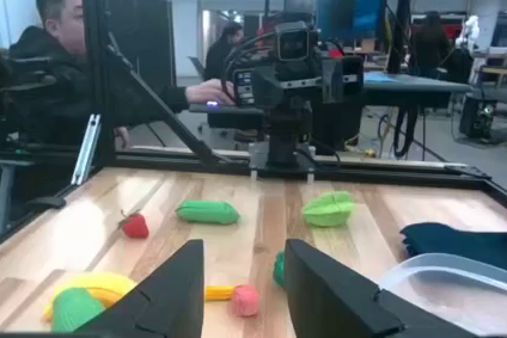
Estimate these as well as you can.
Right now, the red strawberry is 41 cm from the gripper tips.
